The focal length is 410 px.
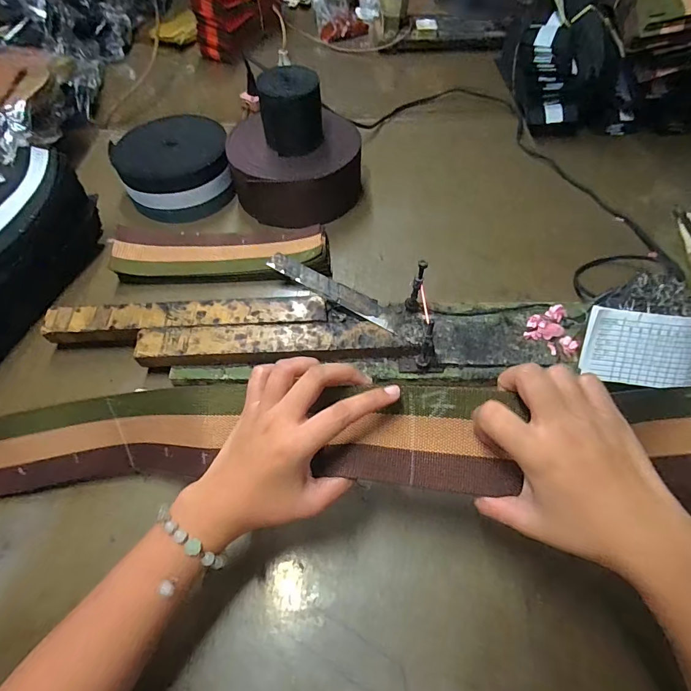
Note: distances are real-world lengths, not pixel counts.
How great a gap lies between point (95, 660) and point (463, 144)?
77.3cm

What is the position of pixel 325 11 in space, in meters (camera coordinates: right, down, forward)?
(-0.050, -0.838, 1.018)

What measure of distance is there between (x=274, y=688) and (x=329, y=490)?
0.182m

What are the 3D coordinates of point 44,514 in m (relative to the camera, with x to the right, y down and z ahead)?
(-0.294, 0.165, 0.397)

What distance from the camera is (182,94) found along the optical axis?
1.002m

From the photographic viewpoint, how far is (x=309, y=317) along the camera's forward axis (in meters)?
0.466

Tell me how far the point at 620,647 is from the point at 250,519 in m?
0.311

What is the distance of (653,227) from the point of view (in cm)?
60.9

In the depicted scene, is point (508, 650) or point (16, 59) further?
point (16, 59)

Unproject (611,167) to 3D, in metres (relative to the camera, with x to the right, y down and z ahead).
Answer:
(0.471, -0.316, 0.720)

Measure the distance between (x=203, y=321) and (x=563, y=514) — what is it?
389 mm

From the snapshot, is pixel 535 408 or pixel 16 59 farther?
pixel 16 59

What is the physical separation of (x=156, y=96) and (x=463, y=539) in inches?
43.17

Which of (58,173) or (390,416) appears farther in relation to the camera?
(58,173)

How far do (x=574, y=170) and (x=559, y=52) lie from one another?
0.185 meters

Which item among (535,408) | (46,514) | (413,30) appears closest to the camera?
(535,408)

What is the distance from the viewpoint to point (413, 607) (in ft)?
1.143

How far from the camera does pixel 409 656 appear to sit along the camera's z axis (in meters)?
0.331

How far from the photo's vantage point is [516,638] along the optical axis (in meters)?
0.336

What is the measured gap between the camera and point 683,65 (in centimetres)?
60.5

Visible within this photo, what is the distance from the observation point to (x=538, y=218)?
0.603m

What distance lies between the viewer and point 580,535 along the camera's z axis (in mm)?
237

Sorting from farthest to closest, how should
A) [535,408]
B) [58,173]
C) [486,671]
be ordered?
[58,173], [486,671], [535,408]
